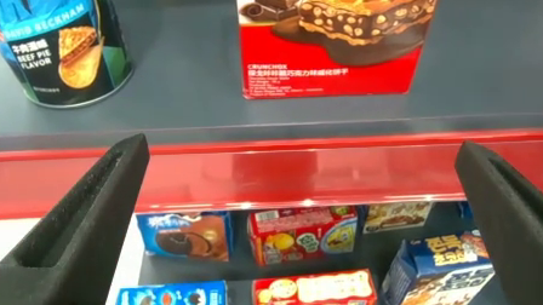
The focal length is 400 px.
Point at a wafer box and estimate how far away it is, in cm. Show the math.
Pixel: (338, 6)
Endpoints: (240, 24), (429, 24)
Size in pixels = 429 - 240 = 189 px
Actual size ≈ 9.2 cm
Distance from the camera = focal length × actual size / size in pixels = 400 × 9.2 / 189 = 19.5 cm
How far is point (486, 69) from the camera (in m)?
0.24
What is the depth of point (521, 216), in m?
0.09
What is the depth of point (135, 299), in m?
0.46
